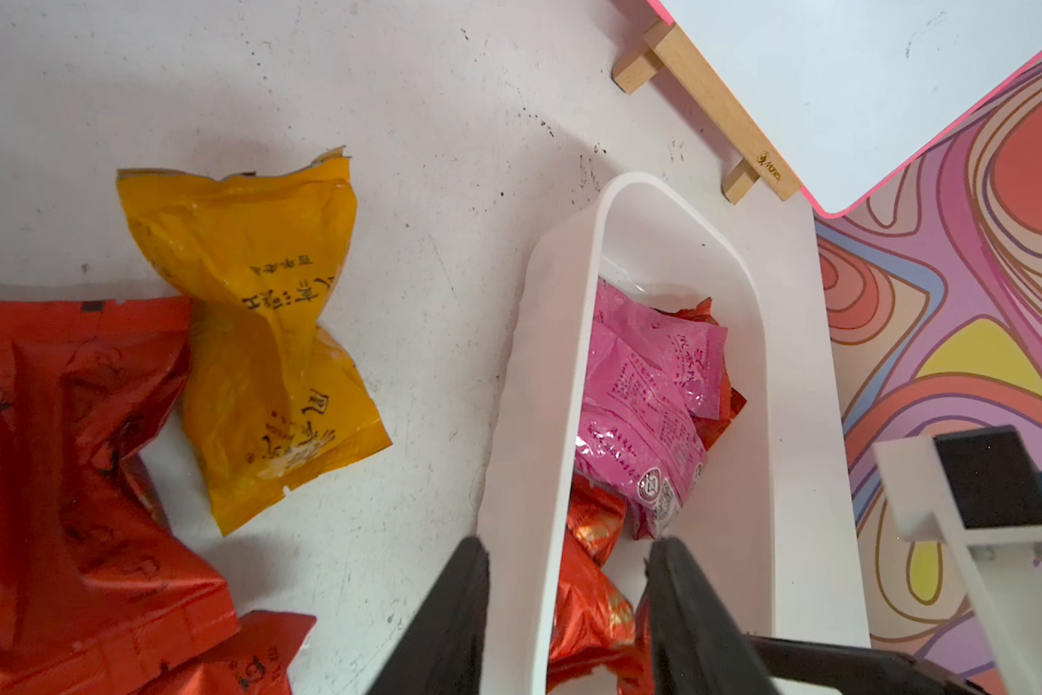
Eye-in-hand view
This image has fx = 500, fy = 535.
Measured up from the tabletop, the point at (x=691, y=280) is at 3.4 cm.
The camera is 19.9 cm above the tabletop.
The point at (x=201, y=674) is 2.9 cm above the tabletop.
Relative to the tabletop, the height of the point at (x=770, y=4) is 9.9 cm.
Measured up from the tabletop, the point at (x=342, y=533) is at 0.0 cm.
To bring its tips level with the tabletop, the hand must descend 12.4 cm.
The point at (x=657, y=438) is 5.2 cm above the tabletop.
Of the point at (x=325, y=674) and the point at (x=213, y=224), the point at (x=213, y=224) is higher.
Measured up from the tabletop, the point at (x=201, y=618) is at 2.8 cm.
